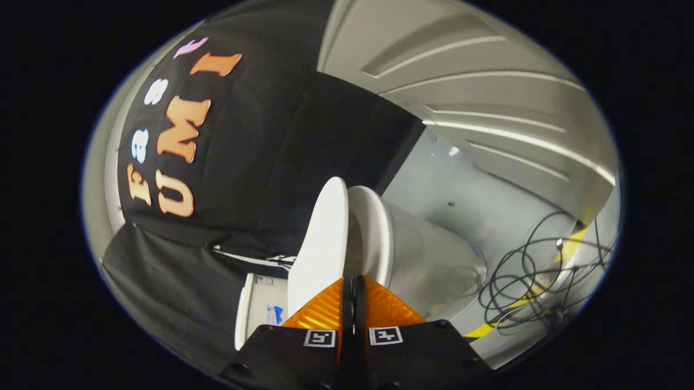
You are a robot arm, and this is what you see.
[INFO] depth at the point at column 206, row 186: 97 centimeters.
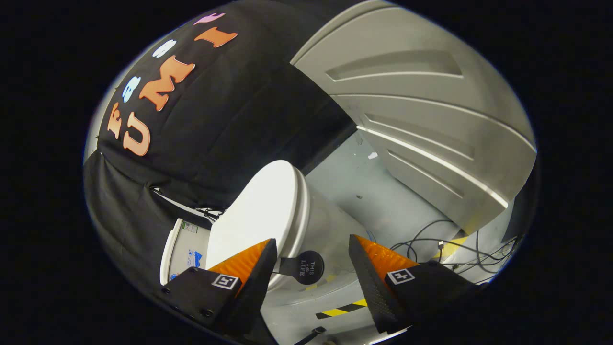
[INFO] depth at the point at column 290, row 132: 115 centimeters.
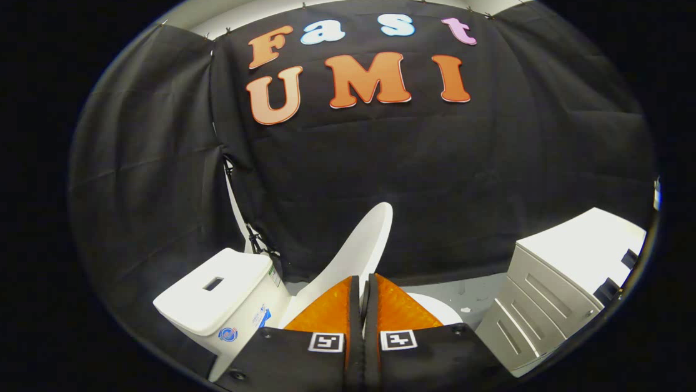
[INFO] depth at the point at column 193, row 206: 85 centimeters.
